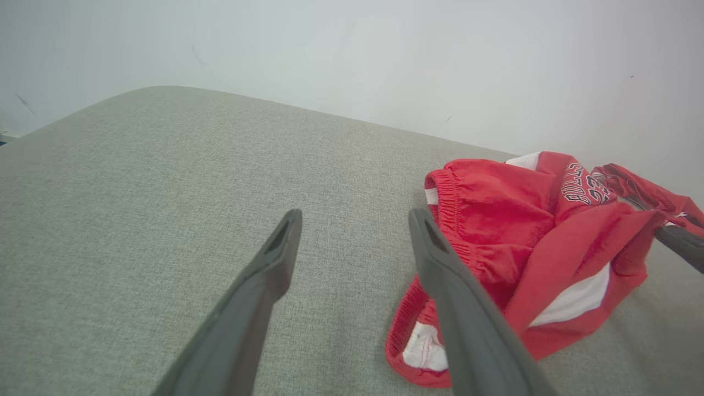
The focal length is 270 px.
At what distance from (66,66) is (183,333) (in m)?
0.797

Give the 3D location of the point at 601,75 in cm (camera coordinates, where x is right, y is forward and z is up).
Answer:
(59.3, 58.7, 31.8)

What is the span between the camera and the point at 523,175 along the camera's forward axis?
28.2cm

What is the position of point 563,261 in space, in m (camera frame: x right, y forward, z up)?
(0.151, 0.182, -0.037)

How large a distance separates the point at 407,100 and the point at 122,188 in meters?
0.578

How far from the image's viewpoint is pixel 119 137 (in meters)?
0.276

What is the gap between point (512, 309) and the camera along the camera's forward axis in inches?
6.45

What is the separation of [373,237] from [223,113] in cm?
28.8

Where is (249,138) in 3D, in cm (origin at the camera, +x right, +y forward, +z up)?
(-12.4, 31.8, 8.6)

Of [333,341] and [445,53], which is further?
[445,53]

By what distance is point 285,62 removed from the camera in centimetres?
57.5

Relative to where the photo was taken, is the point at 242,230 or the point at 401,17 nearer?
the point at 242,230

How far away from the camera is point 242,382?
61 millimetres

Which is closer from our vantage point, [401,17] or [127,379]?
[127,379]

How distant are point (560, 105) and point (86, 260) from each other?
885mm

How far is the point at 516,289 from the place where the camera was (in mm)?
173

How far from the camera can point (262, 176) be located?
0.264 meters

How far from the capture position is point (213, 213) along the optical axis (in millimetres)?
218

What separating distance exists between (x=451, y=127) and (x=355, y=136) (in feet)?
1.269

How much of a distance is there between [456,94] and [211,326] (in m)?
0.694

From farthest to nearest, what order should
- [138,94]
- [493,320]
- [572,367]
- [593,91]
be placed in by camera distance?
1. [593,91]
2. [138,94]
3. [572,367]
4. [493,320]

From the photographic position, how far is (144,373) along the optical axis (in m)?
0.136

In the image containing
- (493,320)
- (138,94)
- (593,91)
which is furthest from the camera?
(593,91)
